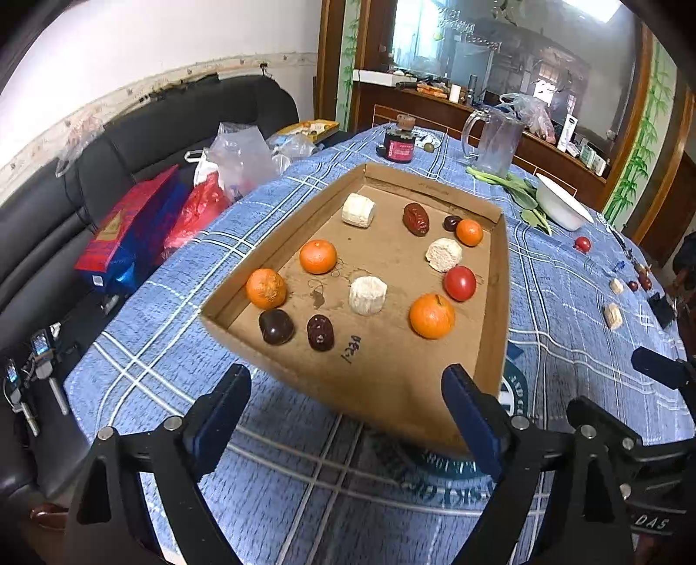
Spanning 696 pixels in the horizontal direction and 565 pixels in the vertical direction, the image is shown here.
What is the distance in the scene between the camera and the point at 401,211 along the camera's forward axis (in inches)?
12.79

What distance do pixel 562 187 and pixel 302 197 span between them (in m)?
1.03

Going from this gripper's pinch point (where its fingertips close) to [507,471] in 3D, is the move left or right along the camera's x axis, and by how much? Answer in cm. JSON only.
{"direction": "right", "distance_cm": 4.2}

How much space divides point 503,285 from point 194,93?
1.19 meters

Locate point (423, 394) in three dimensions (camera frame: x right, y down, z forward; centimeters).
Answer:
(5.4, 7.3, 17.6)

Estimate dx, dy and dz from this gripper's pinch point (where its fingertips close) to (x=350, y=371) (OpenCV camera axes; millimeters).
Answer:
(3, 21, 53)

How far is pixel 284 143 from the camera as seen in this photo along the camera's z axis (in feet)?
2.92

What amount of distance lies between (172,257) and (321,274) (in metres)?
0.17

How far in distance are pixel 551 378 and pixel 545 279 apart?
0.14 metres

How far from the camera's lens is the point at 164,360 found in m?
0.16

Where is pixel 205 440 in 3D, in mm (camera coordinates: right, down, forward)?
(-42, 44, 63)

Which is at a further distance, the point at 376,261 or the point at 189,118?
the point at 189,118

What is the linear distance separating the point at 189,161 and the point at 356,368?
3.088ft

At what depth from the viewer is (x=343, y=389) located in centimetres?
17.5

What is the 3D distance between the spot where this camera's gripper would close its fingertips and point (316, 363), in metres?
0.06

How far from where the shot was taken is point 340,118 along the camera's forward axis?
133.3 centimetres

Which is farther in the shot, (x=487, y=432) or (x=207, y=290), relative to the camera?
(x=207, y=290)

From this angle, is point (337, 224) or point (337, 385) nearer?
point (337, 385)

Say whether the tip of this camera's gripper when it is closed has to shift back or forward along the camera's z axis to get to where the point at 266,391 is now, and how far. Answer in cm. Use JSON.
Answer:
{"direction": "forward", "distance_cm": 3.9}

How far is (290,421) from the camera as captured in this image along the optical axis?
15.8cm

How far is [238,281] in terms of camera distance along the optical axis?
0.20 meters

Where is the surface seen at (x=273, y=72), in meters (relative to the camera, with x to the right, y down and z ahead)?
(-0.402, -1.203, 1.054)

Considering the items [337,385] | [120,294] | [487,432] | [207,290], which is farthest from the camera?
[120,294]

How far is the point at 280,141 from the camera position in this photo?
2.963 feet

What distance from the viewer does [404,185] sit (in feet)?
1.11

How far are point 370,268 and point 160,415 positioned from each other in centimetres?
21.6

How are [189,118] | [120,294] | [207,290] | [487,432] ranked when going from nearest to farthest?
1. [487,432]
2. [207,290]
3. [120,294]
4. [189,118]
